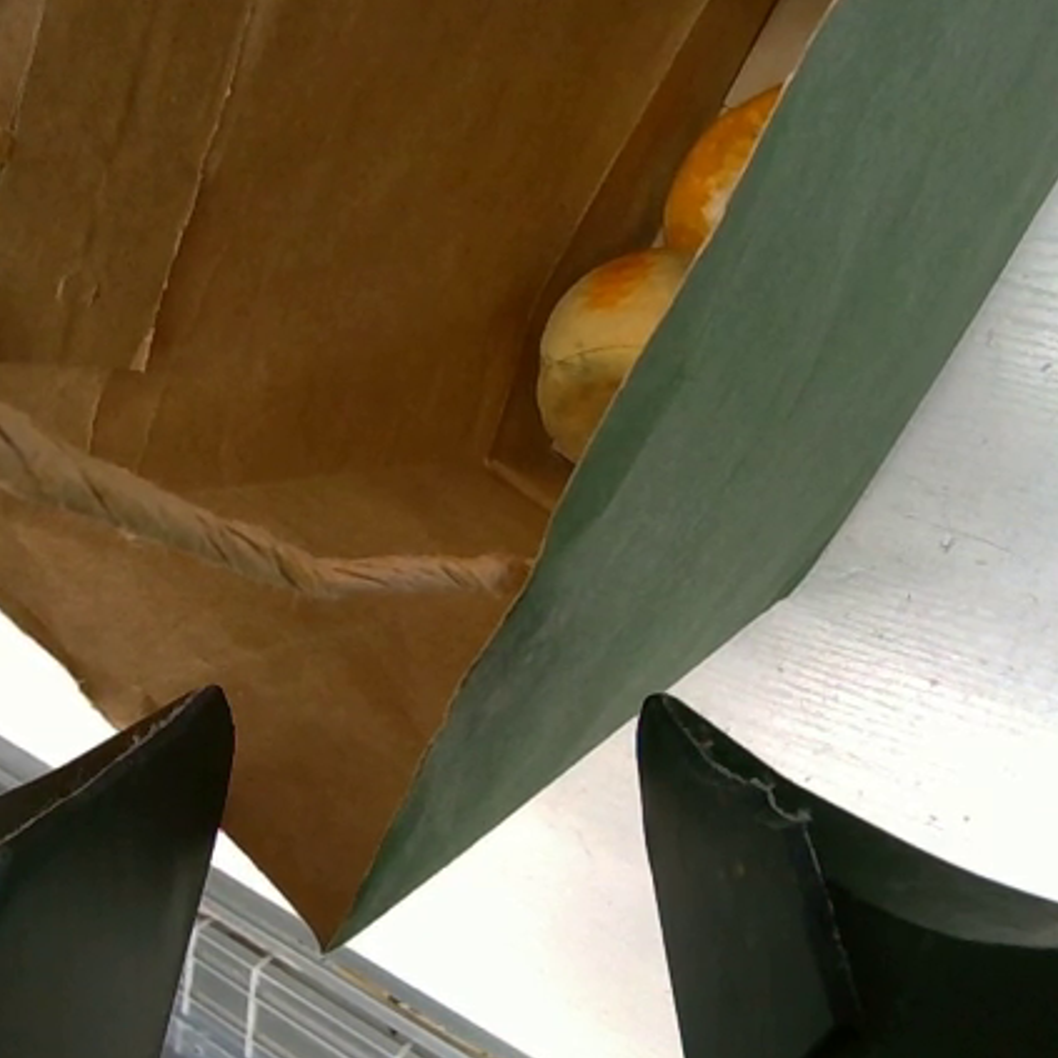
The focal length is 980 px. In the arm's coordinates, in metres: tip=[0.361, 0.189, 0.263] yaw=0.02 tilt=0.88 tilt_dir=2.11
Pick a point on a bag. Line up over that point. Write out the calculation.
Bag: at (258, 263)
Spot straight below the gripper: (790, 567)
Offset right in the picture ≈ -0.075 m
Offset up in the picture ≈ 0.080 m
Picture right, in the arm's axes = (cos(yaw), sin(yaw)) = (cos(0.02), sin(0.02)) = (1.000, 0.020)
Picture up, in the arm's axes = (-sin(yaw), cos(yaw)) = (-0.020, 1.000)
Move = offset right × picture right + offset up × picture up = -0.075 × (1.000, 0.020) + 0.080 × (-0.020, 1.000) = (-0.077, 0.079) m
Goal = tip + move = (0.361, 0.189) + (-0.077, 0.079) = (0.284, 0.268) m
Length of the move = √((-0.077)² + 0.079²) = 0.110 m
Lined up already (within 0.02 m)? 0.110 ≥ 0.02, so no
